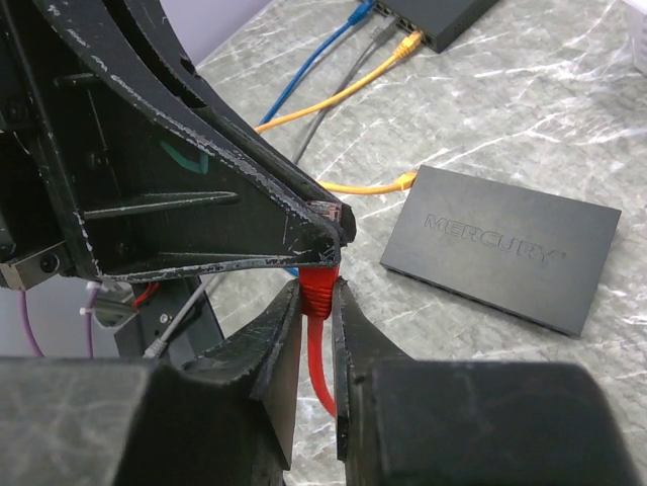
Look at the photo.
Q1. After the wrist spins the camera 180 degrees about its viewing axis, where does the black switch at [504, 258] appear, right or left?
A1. Left.

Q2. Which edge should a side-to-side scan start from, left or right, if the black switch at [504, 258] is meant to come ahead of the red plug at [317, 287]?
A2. Right.

